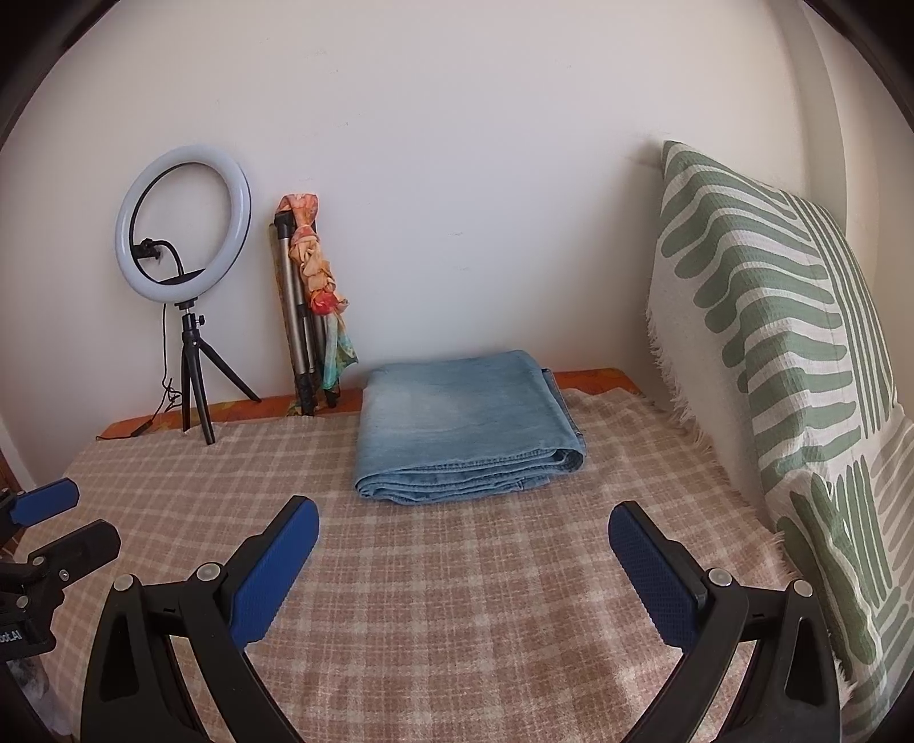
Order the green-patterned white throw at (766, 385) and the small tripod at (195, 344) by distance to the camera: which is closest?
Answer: the green-patterned white throw
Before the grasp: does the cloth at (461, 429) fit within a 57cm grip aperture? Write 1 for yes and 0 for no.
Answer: 1
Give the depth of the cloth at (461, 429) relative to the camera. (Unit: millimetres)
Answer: 390mm
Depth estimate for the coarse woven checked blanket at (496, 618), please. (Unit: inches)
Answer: 9.1in
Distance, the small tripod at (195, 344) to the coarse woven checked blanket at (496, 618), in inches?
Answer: 21.1in
